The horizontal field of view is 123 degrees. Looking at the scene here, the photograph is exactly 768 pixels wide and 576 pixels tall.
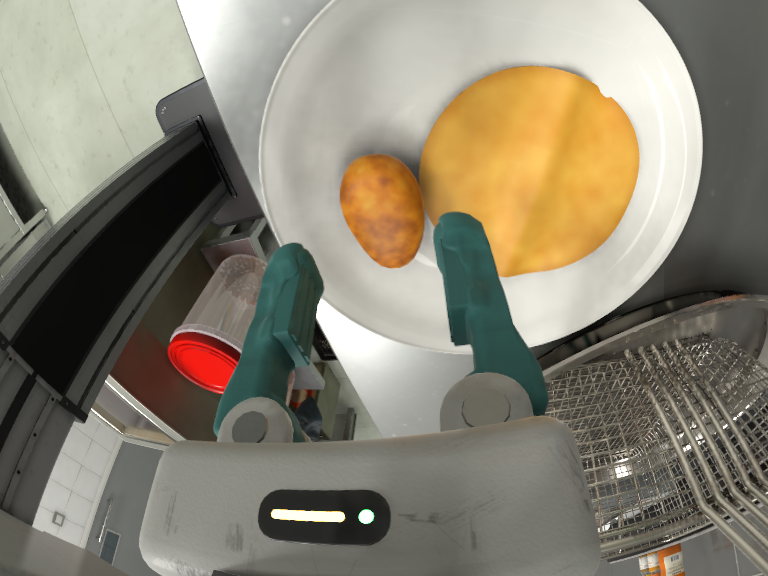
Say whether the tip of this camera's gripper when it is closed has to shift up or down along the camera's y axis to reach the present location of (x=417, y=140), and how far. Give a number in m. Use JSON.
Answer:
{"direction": "up", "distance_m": 0.048}

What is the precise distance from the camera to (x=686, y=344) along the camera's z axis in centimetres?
20.8

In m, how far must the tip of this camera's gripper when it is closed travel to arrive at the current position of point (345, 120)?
0.06

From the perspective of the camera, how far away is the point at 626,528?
11.0cm

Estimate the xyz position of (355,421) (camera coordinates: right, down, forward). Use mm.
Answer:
(-170, 796, 2025)

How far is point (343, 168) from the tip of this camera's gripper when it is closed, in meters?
0.05

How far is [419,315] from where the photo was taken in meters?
0.20

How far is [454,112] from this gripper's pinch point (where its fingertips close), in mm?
63

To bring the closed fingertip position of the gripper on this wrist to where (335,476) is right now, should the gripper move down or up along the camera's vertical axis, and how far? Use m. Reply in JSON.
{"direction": "down", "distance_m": 0.037}

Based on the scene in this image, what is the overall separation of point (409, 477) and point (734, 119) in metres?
0.21

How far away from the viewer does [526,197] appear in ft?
0.47

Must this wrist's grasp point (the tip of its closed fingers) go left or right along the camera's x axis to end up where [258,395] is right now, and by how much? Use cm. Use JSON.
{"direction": "left", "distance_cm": 2.7}

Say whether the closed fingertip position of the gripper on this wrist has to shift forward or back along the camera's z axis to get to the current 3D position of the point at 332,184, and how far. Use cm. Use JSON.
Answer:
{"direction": "forward", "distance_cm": 2.6}

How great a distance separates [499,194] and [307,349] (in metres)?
0.10

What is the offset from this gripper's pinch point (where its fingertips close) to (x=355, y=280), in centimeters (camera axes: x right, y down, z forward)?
(-1.2, 0.7, 5.8)

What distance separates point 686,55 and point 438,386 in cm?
26.5

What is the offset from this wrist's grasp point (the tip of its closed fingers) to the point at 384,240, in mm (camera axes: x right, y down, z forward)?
(3, -8, 20)

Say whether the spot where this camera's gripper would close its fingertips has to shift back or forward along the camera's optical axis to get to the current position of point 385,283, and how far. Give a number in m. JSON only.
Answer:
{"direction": "forward", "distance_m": 0.062}

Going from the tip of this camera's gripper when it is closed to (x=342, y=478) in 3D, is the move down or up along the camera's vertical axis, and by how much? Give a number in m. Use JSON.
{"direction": "down", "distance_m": 0.037}

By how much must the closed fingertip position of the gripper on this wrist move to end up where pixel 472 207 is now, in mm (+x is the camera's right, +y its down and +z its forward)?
(42, -24, 29)
